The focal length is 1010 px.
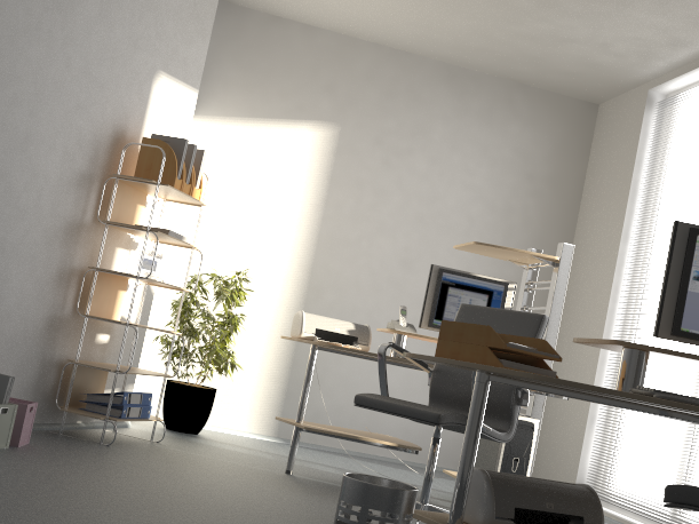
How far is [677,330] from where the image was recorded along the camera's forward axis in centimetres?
314

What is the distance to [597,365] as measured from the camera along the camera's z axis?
22.6 feet

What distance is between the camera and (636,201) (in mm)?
7007

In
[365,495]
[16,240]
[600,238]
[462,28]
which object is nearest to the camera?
[365,495]

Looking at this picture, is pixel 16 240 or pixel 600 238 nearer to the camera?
pixel 16 240

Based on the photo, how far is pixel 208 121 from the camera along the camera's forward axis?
23.7ft

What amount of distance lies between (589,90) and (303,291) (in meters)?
2.61

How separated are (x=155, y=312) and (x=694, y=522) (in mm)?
3773

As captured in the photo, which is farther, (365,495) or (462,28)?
(462,28)

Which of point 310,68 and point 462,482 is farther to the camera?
point 310,68

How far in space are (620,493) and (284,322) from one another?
2.59 m

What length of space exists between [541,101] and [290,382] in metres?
2.87

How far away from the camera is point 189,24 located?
6.16 metres

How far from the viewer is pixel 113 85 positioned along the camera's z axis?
546 centimetres

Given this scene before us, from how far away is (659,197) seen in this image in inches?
266

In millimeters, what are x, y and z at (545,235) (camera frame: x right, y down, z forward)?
(1493, -205, 7709)

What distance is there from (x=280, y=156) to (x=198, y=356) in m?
1.64

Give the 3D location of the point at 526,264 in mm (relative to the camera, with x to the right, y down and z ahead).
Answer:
(1085, 18, 6175)

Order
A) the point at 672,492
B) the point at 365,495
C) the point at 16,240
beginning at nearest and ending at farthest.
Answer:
the point at 672,492, the point at 365,495, the point at 16,240

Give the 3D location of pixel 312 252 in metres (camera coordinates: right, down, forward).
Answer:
(-0.26, -0.07, 7.33)

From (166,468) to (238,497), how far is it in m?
0.58

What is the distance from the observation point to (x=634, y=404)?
2736 millimetres

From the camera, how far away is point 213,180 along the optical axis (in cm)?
722
